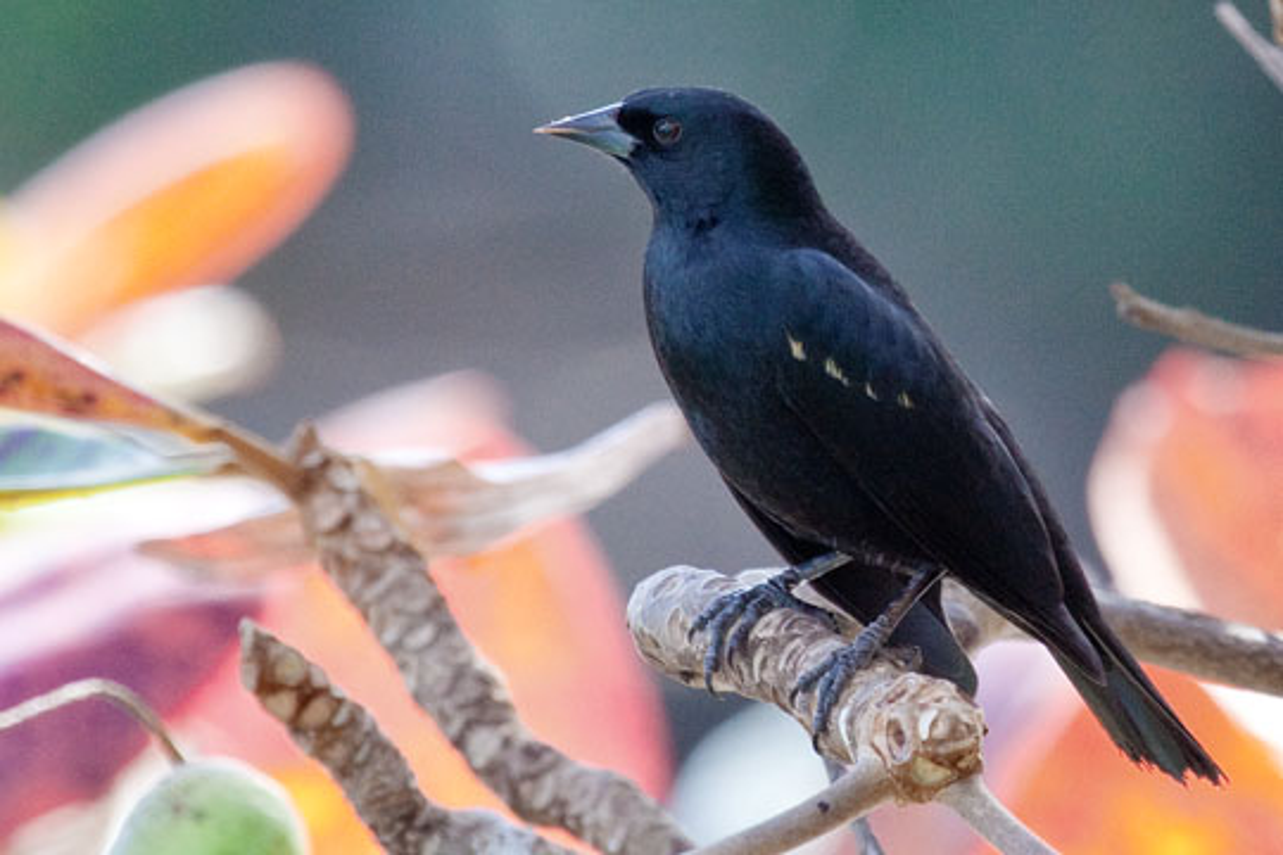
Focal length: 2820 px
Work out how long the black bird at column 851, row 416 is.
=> Roughly 20.7 cm at its longest.
